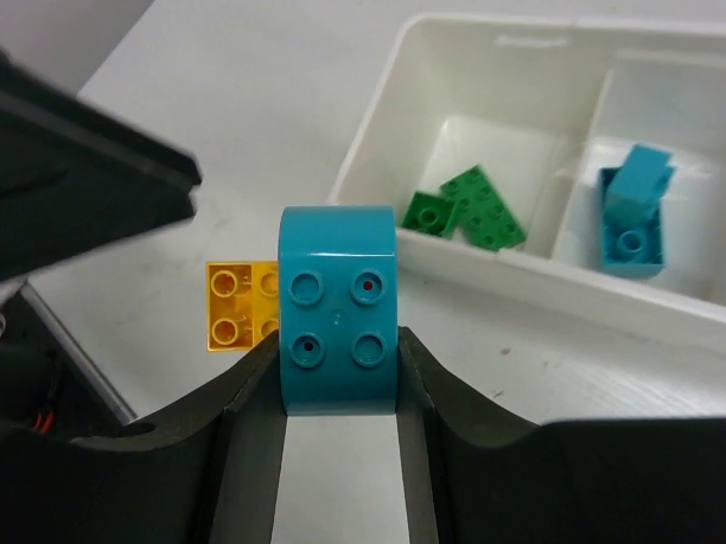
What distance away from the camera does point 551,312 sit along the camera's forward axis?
0.297 meters

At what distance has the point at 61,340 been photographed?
40.5cm

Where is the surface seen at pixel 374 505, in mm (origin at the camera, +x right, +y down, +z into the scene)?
(7, 147, 292)

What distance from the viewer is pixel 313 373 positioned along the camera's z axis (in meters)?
0.121

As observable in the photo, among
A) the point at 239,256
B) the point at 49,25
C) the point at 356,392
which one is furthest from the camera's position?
the point at 49,25

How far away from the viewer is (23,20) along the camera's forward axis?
0.508 m

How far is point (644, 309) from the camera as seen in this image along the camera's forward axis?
216mm

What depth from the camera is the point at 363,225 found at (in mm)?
128

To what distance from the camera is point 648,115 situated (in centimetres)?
28.6

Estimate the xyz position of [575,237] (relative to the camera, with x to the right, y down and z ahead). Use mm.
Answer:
(137, -22, 302)

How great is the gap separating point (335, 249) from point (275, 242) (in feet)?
0.850

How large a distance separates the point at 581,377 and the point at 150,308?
0.332 metres

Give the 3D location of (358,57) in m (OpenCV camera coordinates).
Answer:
(-0.004, -0.186, 0.407)

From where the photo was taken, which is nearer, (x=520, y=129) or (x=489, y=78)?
(x=489, y=78)

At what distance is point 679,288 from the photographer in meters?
0.275

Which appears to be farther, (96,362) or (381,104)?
(96,362)

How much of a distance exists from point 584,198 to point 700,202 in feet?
0.216

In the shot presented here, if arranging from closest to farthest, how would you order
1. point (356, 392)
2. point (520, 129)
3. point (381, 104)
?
point (356, 392)
point (381, 104)
point (520, 129)

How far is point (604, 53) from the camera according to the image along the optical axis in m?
0.257

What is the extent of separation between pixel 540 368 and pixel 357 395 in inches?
7.98

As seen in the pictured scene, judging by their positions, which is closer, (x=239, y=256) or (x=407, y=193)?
(x=407, y=193)

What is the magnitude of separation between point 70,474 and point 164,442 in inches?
0.85

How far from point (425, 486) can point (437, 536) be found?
1.0 cm
